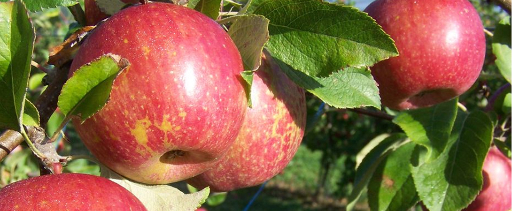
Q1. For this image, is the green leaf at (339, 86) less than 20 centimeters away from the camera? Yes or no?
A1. no

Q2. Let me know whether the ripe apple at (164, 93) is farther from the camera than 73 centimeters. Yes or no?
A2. no

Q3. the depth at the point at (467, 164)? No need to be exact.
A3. about 51 centimeters

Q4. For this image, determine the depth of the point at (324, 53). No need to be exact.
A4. about 37 centimeters

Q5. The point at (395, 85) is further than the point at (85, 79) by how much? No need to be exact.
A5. about 12 centimeters

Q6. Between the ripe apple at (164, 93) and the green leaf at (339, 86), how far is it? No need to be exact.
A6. about 10 centimeters

